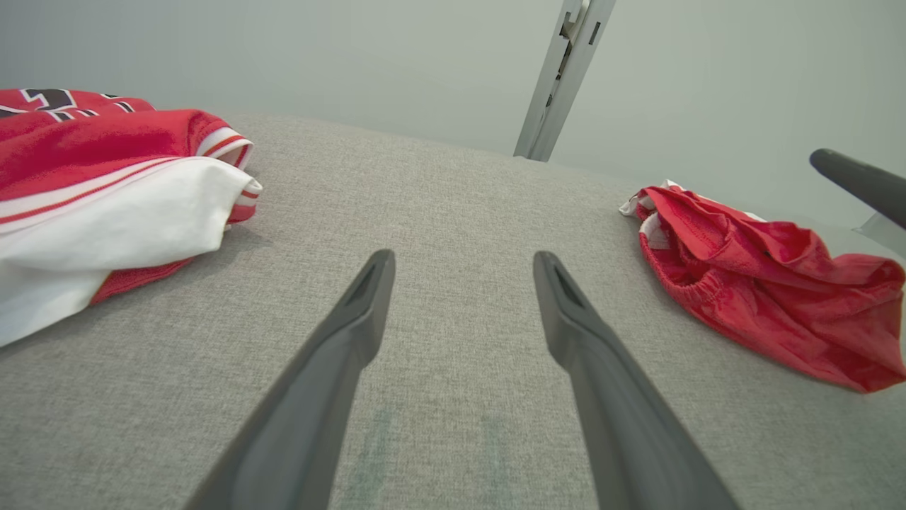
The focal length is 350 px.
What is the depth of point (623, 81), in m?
0.614
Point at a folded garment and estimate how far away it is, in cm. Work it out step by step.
Pixel: (764, 283)
Edge pixels: (744, 346), (790, 222)
Apparent size = sqrt((790 - 744)^2 + (346 - 222)^2) = 132 px
Actual size ≈ 8.3 cm
Depth = focal length * actual size / apparent size = 350 * 8.3 / 132 = 22.0 cm
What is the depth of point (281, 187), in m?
0.254
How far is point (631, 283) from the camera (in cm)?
24.7
